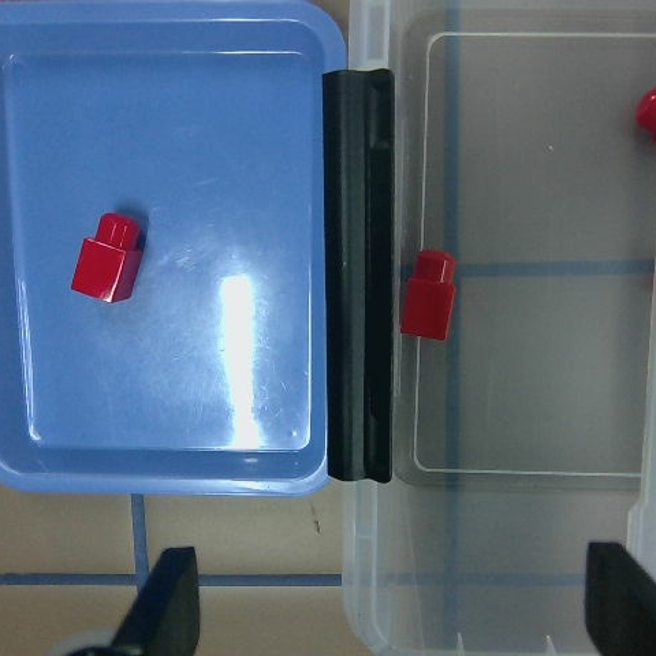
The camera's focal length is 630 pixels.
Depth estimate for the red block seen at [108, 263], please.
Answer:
Around 42.3 cm
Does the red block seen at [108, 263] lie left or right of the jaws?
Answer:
Left
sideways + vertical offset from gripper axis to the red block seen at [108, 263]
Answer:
Left 16.8 cm / up 7.2 cm
